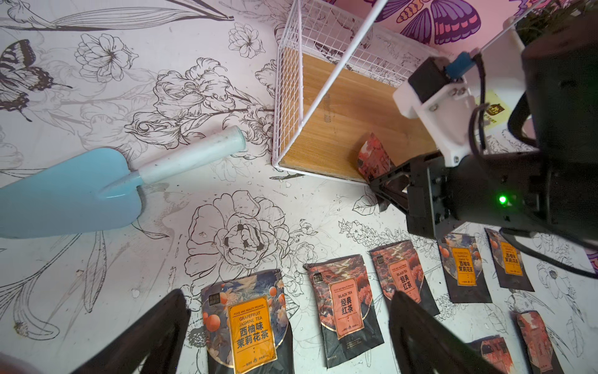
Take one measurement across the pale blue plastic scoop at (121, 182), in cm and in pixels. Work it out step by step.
Physical size: about 6.8 cm
Opposite edges: (116, 150), (128, 225)
Size in pixels = sqrt((128 - 116)^2 + (225 - 150)^2) = 76 px
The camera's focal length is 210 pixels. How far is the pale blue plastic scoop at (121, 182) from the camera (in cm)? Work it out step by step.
Depth = focal length * physical size / size in pixels = 210 * 6.8 / 76 = 18.8 cm
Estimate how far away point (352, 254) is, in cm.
25.6
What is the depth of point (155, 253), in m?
0.19
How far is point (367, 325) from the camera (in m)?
0.23
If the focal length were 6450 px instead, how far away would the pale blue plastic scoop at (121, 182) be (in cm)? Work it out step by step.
Depth = focal length * physical size / size in pixels = 6450 * 6.8 / 76 = 577.1 cm
